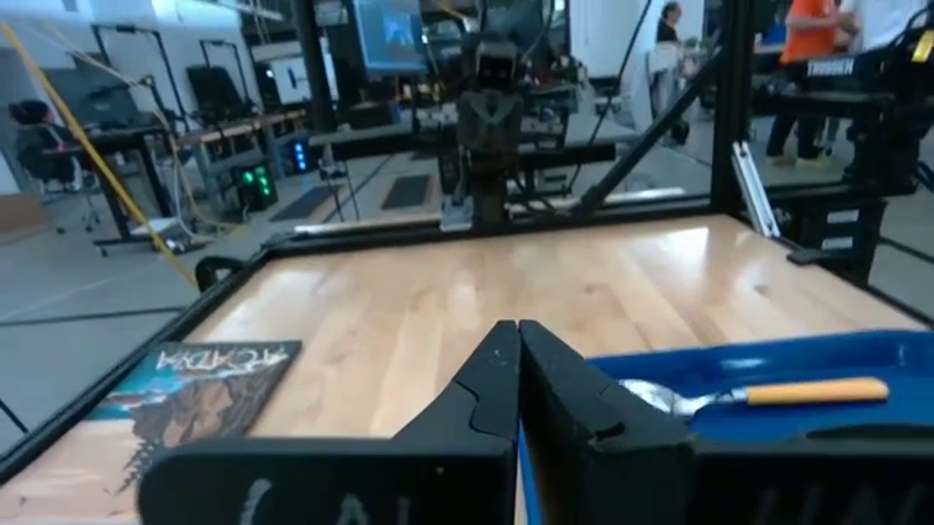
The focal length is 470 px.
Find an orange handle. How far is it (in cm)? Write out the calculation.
Pixel: (861, 388)
Edges: (747, 394), (887, 388)
Size in pixels = sqrt((887 - 747)^2 + (394 - 388)^2) = 140 px
Actual size ≈ 9.5 cm
Distance = focal length * actual size / size in pixels = 470 * 9.5 / 140 = 31.9 cm
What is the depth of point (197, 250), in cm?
377.9
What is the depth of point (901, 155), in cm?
69.0
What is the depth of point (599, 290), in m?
0.537
